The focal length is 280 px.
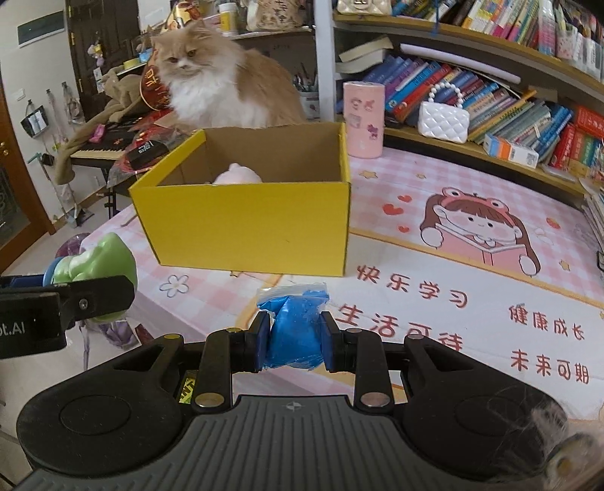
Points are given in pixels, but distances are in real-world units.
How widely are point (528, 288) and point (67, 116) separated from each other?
2.939 m

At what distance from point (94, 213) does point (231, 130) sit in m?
2.307

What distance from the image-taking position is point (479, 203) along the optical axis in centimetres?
43.2

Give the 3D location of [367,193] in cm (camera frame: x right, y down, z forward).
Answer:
(12.8, -9.7, 46.2)

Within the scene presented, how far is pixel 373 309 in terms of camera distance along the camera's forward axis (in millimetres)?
282

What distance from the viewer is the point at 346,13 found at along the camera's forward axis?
0.477 meters

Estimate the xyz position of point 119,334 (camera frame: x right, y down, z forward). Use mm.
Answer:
(-761, 367, 1030)

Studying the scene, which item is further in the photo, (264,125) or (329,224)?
(264,125)

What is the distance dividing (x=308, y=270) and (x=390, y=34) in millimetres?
664

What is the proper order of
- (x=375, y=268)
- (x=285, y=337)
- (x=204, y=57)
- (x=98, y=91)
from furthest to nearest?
(x=98, y=91) → (x=204, y=57) → (x=375, y=268) → (x=285, y=337)

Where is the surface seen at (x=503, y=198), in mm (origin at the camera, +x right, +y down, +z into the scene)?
(425, -106, 446)

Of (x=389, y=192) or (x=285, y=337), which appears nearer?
(x=285, y=337)

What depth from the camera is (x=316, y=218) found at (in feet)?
0.887

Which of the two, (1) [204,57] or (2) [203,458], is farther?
(1) [204,57]

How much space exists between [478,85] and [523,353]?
0.615 m

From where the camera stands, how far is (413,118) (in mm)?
629

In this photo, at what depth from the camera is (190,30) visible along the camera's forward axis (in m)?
0.398

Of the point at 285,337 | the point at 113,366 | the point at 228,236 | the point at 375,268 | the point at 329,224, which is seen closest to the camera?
the point at 113,366

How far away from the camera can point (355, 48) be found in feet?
1.862

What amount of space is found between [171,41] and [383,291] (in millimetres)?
585

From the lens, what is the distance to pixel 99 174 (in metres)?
2.185

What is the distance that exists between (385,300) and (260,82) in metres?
0.507

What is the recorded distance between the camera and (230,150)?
1.483ft
